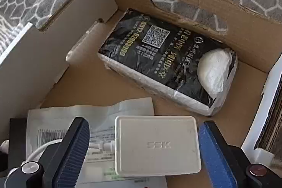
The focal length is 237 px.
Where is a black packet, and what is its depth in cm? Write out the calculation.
Location: (169, 55)
Edge pixels: (153, 92), (184, 28)
Apparent size = √((184 - 153)² + (92 - 28)²) = 71 px
Physical size ≈ 5.5 cm
Distance from the camera = focal length × physical size / apparent size = 237 × 5.5 / 71 = 18.4 cm
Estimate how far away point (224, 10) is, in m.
0.154
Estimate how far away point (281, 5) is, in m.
0.208
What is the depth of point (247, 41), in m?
0.161
